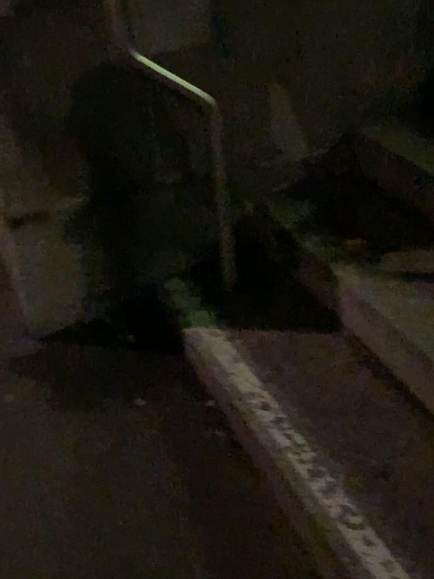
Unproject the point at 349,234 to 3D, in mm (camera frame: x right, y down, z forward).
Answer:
(343, -142, 2236)

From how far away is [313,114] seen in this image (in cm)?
239

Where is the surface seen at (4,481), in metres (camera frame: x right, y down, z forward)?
(-0.45, 0.40, 1.94)

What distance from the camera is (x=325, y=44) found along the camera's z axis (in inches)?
89.8

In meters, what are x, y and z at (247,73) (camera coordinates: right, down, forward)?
(0.08, -0.56, 2.24)

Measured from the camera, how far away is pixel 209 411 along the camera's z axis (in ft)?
6.74

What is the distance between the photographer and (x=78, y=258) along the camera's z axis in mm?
2305

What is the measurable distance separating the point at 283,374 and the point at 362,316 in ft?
0.72

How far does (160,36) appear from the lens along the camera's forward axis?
6.90 feet

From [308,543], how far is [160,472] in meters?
0.38

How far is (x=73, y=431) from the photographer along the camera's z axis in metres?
2.05

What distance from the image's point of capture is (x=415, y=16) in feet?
7.81

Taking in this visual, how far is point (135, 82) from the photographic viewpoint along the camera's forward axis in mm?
2122

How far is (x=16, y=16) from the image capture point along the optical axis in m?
1.96

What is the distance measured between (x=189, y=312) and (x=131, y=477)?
0.50 meters
